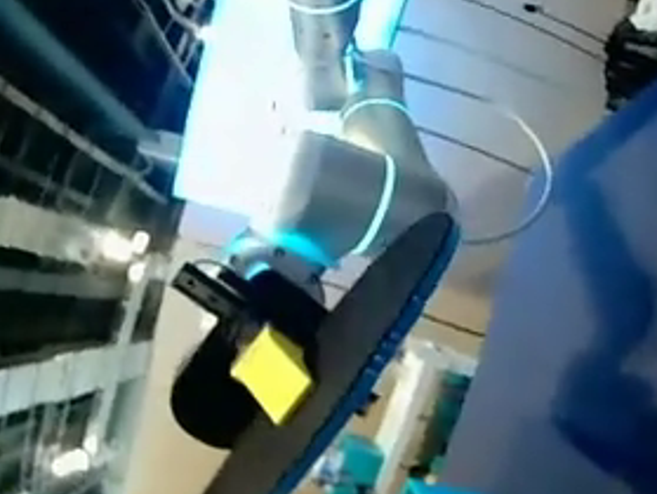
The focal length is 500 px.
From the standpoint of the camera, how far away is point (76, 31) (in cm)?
396.5

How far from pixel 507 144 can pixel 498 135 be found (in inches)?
2.47

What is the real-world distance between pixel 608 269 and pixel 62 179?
4.96m

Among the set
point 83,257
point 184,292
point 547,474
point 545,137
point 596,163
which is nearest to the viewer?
point 184,292

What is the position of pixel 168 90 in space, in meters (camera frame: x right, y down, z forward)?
(-1.946, -1.981, 5.726)

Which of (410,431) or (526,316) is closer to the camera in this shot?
(526,316)

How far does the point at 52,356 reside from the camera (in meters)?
4.77

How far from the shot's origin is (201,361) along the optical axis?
0.28 m

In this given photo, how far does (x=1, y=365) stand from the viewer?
13.137 feet

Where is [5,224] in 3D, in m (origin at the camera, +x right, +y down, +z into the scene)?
(-2.873, -0.322, 3.799)

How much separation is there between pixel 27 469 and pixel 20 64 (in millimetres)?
4201

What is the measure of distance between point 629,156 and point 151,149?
19.012ft

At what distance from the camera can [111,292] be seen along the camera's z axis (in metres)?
5.60

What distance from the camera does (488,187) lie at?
7.346 ft

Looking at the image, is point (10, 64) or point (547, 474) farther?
point (10, 64)

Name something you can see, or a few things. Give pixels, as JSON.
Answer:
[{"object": "insole", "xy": [314, 405]}]

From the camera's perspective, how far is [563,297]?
27.23 inches

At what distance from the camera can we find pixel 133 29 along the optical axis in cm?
471.4
